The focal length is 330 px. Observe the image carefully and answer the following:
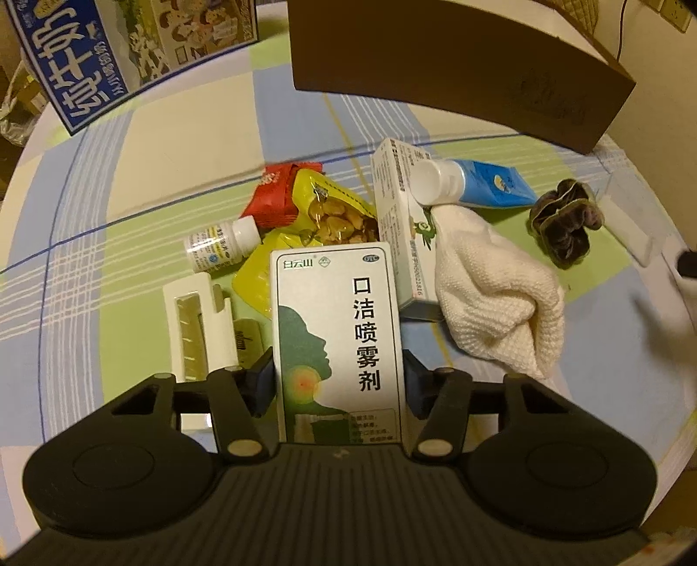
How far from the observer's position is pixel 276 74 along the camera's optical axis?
307 millimetres

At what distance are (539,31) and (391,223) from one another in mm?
222

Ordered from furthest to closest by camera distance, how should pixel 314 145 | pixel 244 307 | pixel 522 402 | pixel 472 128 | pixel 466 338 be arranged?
pixel 472 128, pixel 314 145, pixel 244 307, pixel 466 338, pixel 522 402

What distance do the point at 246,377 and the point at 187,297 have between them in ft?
0.270

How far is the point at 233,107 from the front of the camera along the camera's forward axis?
0.280 m

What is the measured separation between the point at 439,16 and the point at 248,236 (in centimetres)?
23.2

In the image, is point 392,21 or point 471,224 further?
point 392,21

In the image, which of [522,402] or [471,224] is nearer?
[522,402]

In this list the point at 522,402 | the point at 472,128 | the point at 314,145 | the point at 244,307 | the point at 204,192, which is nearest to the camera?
the point at 522,402

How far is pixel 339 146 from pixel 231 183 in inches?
3.68

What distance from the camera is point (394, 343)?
130 mm

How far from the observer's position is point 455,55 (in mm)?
225

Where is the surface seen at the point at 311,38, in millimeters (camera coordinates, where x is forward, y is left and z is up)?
(234, 27, 214)

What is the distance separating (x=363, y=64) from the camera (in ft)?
0.836

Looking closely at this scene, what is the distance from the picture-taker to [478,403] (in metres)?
0.092

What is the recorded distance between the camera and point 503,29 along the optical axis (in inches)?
7.34

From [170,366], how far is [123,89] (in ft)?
1.116

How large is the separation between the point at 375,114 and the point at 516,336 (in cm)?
23.1

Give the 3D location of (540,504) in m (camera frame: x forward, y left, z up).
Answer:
(0.038, -0.035, -0.040)

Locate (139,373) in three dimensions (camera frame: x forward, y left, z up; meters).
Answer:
(0.170, 0.128, -0.061)

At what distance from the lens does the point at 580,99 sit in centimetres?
22.0

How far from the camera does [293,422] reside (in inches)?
4.93
